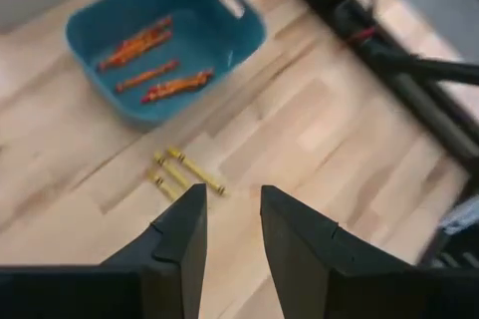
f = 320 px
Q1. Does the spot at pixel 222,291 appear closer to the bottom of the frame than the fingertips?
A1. Yes.

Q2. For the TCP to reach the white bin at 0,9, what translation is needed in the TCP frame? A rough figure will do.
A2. Left by 236 mm / up by 73 mm / forward by 281 mm.

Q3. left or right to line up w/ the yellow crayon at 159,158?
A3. Left.

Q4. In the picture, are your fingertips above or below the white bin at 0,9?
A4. Below.

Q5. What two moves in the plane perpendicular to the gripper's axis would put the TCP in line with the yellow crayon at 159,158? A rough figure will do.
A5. Left by 66 mm / down by 93 mm.

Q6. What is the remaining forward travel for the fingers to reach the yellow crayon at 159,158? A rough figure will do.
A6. Approximately 258 mm.

